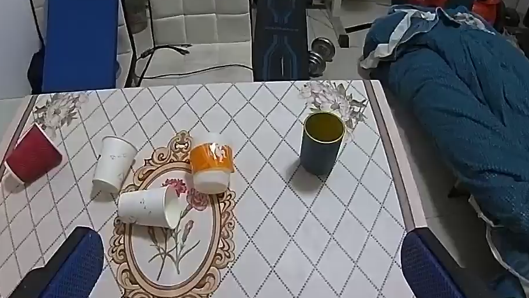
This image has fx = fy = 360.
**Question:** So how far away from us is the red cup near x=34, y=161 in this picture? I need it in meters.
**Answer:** 0.627 meters.

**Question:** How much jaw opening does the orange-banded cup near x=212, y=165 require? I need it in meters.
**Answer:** 0.072 meters.

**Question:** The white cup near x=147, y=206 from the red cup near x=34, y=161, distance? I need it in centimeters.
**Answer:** 28.4 centimeters.

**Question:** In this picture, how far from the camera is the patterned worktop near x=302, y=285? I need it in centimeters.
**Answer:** 52.9 centimeters.

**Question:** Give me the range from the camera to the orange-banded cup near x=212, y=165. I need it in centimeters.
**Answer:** 60.5 centimeters.

